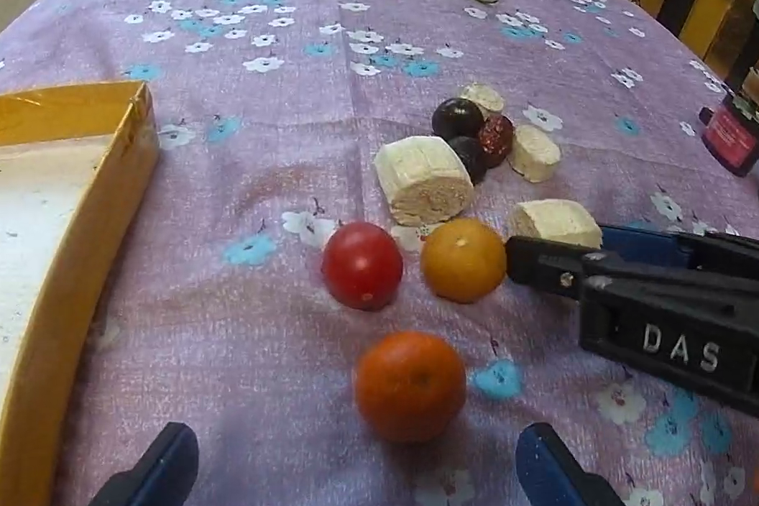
<question>Where should a robot be, left or right of the yellow-rimmed tray seen at (x=74, y=269), to pull it away from the side edge of the picture it's nearest?</question>
<answer>right</answer>
<question>Would the test x > width / 2 evaluate to true for the yellow-rimmed tray seen at (x=74, y=269)?</question>
<answer>no</answer>
